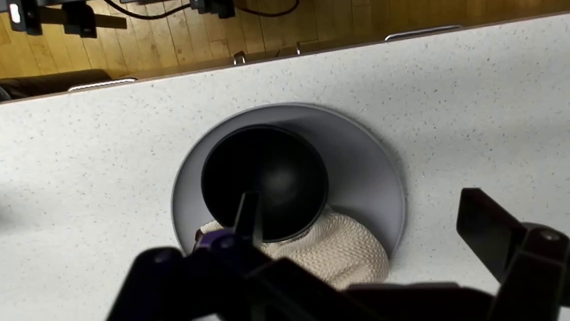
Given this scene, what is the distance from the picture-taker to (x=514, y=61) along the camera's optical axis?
0.37 metres

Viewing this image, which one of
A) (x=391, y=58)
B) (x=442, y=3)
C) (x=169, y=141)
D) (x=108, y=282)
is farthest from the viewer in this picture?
(x=442, y=3)

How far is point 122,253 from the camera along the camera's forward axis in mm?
455

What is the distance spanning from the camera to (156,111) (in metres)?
0.39

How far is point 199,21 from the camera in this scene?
116.7 cm

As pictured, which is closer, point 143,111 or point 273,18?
point 143,111

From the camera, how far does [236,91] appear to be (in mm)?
385

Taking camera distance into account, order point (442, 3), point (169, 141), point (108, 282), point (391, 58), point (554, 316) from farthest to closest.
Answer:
point (442, 3) → point (108, 282) → point (169, 141) → point (391, 58) → point (554, 316)

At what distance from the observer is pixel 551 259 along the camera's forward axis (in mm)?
102

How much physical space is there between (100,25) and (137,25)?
0.70 meters

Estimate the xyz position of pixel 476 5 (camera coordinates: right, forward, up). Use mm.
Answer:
(582, 1125, 472)

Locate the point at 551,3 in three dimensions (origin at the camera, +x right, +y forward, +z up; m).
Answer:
(0.810, 1.122, 0.477)

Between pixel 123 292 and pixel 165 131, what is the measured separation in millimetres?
326

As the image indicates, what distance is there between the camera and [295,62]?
1.228 ft

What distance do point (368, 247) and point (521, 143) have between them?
7.92 inches

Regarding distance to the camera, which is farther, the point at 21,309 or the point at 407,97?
the point at 21,309

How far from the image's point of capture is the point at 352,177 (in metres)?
0.41

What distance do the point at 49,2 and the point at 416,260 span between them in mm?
527

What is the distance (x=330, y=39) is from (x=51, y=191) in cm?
94.2

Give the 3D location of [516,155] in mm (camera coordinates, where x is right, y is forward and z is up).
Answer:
(252, 399, 6)

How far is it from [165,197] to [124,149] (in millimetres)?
70

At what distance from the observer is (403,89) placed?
380 millimetres

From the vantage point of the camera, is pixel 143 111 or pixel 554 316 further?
pixel 143 111
